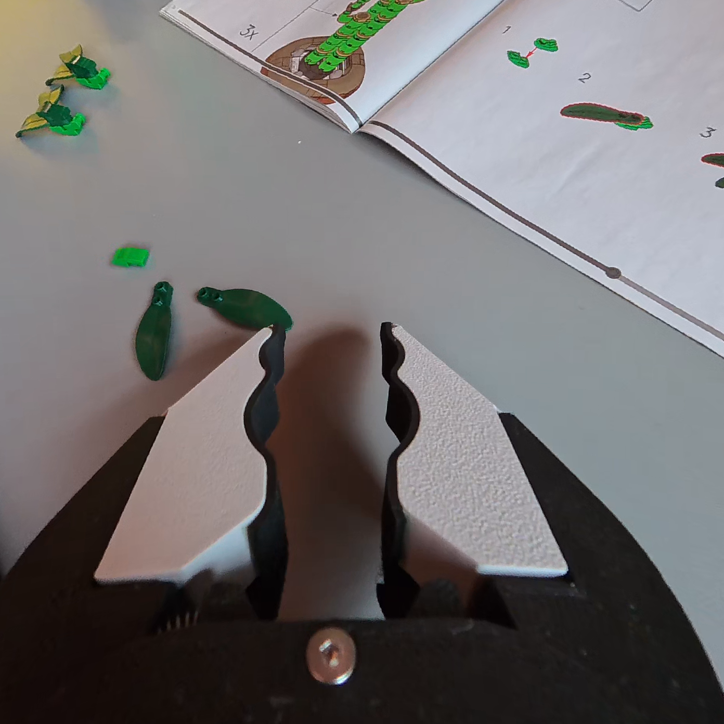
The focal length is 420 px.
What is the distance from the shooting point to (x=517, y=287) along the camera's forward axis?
6.51 inches

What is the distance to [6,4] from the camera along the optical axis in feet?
1.07

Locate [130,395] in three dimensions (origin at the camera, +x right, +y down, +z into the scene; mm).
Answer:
(-99, 14, 173)

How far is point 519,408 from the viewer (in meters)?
0.15

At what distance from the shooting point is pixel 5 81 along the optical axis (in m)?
0.28

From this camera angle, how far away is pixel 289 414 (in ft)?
0.53

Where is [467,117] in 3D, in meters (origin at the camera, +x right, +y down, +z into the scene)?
(0.047, -0.112, 0.196)

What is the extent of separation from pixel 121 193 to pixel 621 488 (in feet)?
0.86

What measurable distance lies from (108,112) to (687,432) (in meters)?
0.33

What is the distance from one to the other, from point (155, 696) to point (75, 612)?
0.78 inches

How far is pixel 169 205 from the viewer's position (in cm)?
21.1

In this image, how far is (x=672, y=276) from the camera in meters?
0.16

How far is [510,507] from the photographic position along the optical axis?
0.243 feet

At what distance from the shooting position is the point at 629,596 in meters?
0.06

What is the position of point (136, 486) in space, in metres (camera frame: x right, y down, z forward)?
(-0.042, 0.023, 0.074)

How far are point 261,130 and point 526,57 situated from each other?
133 mm

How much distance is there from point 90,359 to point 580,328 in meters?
0.20
